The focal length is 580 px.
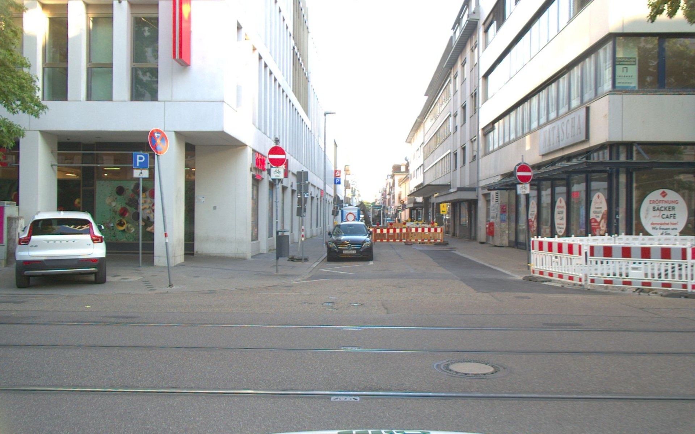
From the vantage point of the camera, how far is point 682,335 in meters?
7.81

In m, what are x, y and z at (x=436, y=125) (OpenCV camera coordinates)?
(8.60, -8.72, 60.55)

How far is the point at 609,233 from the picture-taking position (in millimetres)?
15567

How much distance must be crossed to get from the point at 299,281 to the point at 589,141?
410 inches

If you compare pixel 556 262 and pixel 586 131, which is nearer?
pixel 556 262

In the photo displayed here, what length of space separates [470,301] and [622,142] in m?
9.54

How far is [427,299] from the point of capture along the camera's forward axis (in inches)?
451

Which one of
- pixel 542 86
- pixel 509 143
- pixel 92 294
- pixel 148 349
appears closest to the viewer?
pixel 148 349

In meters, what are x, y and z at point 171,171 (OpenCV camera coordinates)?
(-5.33, -1.18, 17.13)

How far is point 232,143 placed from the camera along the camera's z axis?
65.5 feet

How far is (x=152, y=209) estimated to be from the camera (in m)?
20.9

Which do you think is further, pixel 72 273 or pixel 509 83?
pixel 509 83

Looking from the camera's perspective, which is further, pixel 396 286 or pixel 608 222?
pixel 608 222

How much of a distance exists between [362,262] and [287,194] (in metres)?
11.8

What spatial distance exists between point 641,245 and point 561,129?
271 inches

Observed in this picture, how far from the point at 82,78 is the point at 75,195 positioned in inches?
210

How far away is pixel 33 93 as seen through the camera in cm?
1580

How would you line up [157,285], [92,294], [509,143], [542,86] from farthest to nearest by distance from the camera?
[509,143]
[542,86]
[157,285]
[92,294]

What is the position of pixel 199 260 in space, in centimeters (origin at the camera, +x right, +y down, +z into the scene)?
(-494, 146, 1882)

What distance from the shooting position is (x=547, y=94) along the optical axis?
23598 millimetres

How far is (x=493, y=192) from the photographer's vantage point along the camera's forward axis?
107ft

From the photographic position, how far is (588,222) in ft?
64.9

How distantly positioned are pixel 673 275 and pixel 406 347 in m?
11.6
